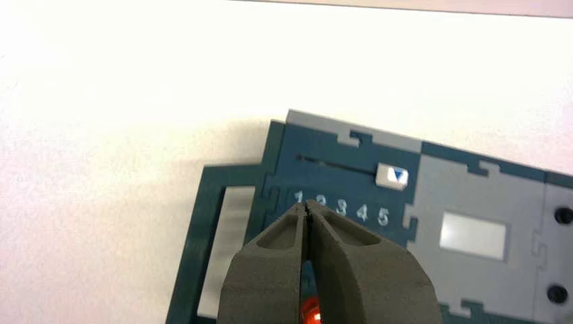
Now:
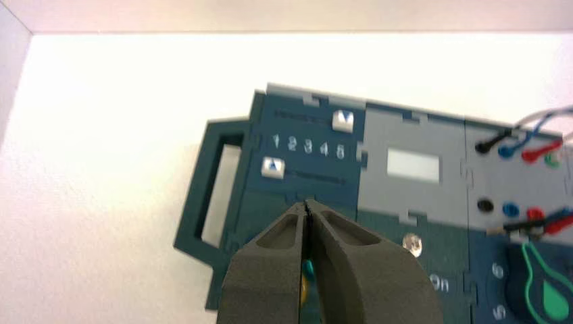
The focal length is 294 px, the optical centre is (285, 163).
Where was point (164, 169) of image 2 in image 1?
[147, 194]
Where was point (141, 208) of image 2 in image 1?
[119, 243]
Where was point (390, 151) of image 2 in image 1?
[446, 216]
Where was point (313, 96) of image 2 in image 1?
[351, 132]
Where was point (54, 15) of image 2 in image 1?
out of view
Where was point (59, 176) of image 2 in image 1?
[9, 198]
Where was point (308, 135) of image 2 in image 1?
[342, 193]
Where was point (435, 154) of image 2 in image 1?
[502, 222]
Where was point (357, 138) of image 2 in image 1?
[406, 199]
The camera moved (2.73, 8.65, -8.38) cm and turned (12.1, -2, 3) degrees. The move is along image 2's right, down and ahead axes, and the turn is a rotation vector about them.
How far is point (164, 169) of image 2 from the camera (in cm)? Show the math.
Same point in image 1: (147, 194)
Lens distortion: small
Corrected for the turn = (147, 194) rotated by (-12.1, 2, -3) degrees = (157, 265)
Shift in y = 265 − 169 = 96 px
Pixels from centre = 265 − 163 = 102 px
Depth = (focal length × move down − pixels from centre × move ahead) / shift = (294 × 8.65 − 102 × (-8.38)) / 96 = (2543.1 − (-854.76)) / 96 = 3397.86 / 96 = 35.4 cm
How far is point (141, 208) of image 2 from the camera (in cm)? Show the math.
Same point in image 1: (119, 243)
Lens distortion: small
Corrected for the turn = (119, 243) rotated by (-12.1, 2, -3) degrees = (125, 322)
Shift in y = 322 − 208 = 114 px
Pixels from centre = 322 − 163 = 159 px
Depth = (focal length × move down − pixels from centre × move ahead) / shift = (294 × 8.65 − 159 × (-8.38)) / 114 = (2543.1 − (-1332.42)) / 114 = 3875.52 / 114 = 34.0 cm
